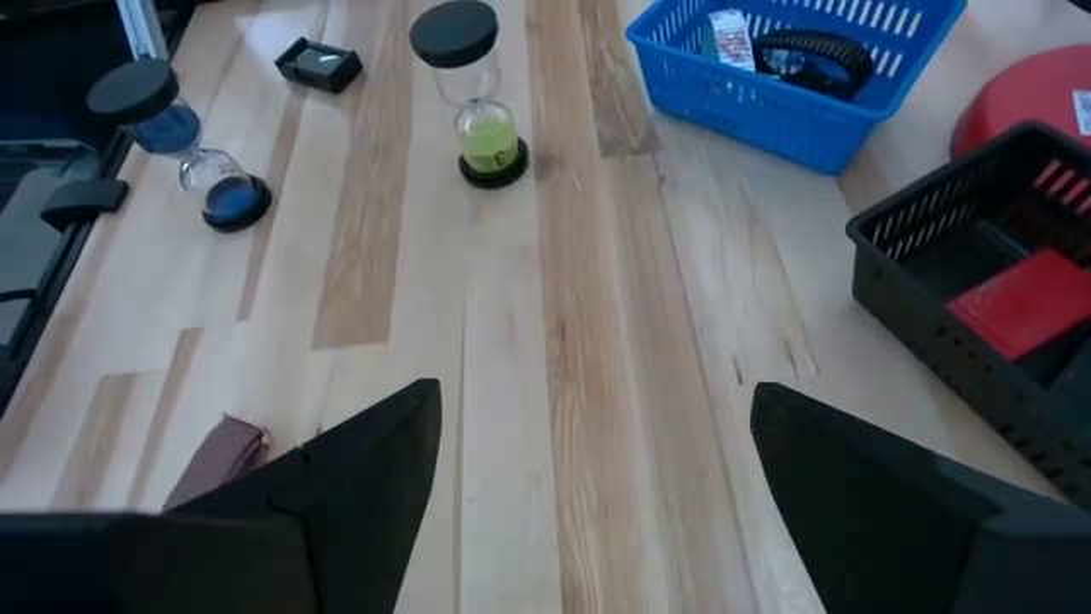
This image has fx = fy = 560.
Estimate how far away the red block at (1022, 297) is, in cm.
24.6
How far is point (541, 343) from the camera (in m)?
0.294
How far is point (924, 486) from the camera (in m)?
0.065
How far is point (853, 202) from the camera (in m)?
0.312
